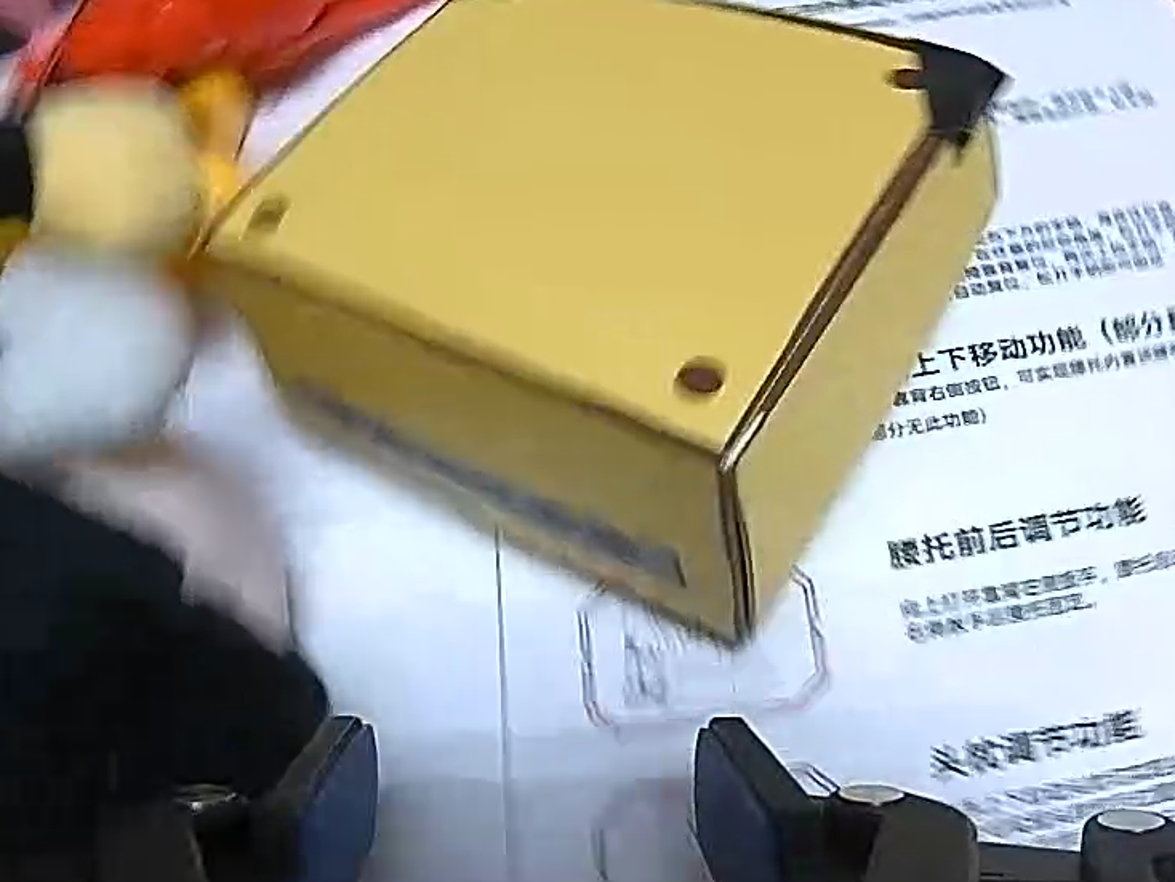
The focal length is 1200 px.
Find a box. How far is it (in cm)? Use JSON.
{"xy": [609, 261], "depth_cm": 17.8}
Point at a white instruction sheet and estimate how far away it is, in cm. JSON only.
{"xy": [1143, 551], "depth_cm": 19.7}
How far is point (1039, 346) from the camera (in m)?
0.224
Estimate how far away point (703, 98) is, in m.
0.197
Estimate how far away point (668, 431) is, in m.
0.159
